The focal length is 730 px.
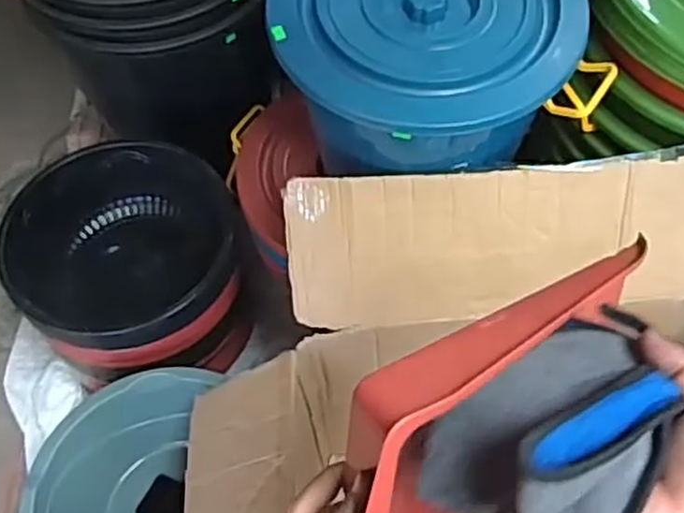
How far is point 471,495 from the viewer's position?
389 mm

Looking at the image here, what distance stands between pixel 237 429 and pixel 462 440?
26.27 inches

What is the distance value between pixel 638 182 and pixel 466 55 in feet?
0.897

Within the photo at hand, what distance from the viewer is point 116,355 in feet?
4.257

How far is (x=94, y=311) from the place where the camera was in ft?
4.507

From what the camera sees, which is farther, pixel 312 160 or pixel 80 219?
pixel 80 219

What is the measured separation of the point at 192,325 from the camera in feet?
4.222

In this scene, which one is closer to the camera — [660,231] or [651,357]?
[651,357]

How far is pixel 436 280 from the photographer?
1.011 meters

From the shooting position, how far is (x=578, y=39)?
0.853m

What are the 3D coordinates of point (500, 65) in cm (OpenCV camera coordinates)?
(19.1, -22.9, 87.5)

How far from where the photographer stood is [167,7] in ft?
3.928

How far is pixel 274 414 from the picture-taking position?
3.246ft

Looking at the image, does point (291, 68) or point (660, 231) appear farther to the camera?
point (660, 231)

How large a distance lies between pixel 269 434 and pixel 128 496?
1.066 ft

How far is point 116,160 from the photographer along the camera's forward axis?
133.5cm

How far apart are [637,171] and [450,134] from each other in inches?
9.62

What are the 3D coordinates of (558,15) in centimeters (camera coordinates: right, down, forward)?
(25.9, -28.8, 86.7)

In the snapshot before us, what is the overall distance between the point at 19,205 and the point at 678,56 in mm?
1043

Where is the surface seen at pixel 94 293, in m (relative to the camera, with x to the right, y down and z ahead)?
(-0.457, 0.069, 1.369)

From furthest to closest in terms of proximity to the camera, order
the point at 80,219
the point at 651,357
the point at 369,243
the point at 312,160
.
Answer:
1. the point at 80,219
2. the point at 312,160
3. the point at 369,243
4. the point at 651,357

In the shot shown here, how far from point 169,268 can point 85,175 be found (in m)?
0.231

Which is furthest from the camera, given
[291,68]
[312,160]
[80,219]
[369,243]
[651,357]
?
[80,219]
